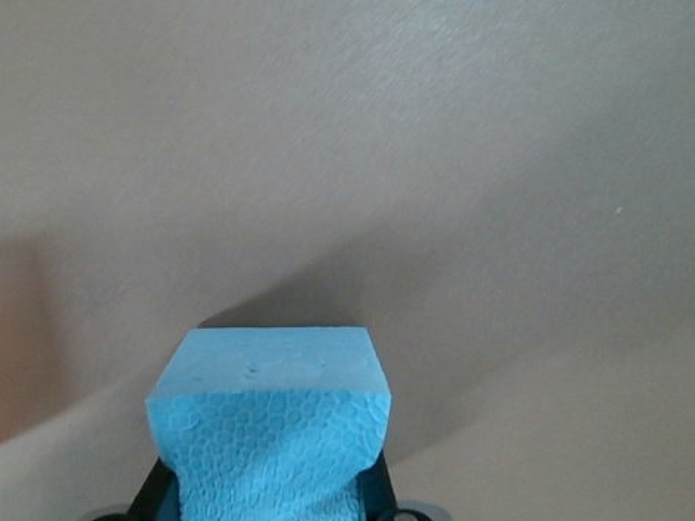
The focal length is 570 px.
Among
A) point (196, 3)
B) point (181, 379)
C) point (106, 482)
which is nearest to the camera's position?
point (181, 379)

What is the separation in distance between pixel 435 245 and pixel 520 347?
4.8 cm

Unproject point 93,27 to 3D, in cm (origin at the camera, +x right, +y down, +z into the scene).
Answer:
(-8.1, -7.5, 17.6)

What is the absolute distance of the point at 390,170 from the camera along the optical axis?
0.624ft

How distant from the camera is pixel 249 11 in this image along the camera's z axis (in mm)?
179

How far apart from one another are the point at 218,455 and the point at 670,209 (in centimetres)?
16.8

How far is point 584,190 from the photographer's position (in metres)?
0.20

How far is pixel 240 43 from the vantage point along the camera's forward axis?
180mm

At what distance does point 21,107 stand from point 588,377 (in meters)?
0.21

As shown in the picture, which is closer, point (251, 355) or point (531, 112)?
point (251, 355)

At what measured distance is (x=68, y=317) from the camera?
0.619ft

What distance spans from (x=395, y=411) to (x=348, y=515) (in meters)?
0.07

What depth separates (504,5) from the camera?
18.5cm

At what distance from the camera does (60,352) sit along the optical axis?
0.624ft

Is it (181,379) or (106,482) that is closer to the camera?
(181,379)

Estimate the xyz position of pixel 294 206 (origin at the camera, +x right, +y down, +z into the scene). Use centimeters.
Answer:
(-1.8, -1.8, 18.9)

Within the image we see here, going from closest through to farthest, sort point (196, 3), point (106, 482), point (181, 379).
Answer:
point (181, 379) → point (196, 3) → point (106, 482)

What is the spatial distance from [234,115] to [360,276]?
6.8 cm

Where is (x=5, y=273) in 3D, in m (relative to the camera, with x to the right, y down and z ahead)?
(-0.117, 0.004, 0.185)

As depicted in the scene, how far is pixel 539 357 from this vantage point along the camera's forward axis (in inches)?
8.03

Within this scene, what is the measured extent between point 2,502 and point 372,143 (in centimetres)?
18.5

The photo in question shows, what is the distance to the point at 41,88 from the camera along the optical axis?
0.581 feet

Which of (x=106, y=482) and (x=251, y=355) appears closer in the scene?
(x=251, y=355)
